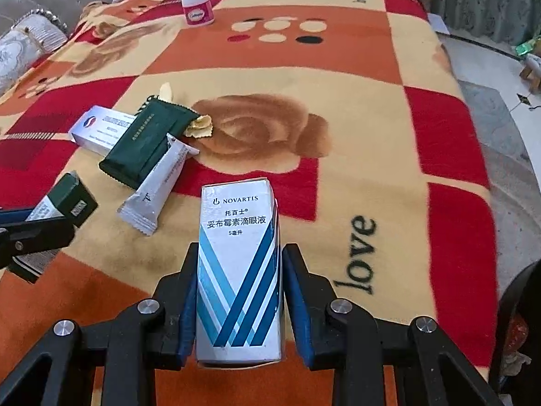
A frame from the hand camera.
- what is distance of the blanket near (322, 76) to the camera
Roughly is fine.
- 280 mm
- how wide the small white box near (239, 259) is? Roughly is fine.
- 28 mm
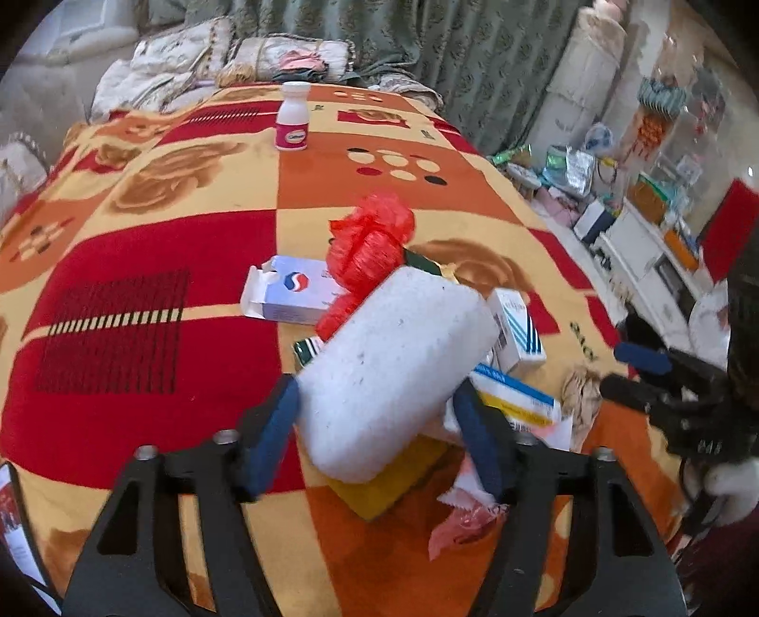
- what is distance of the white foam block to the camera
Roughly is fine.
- 104 mm
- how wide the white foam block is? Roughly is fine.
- 54 mm
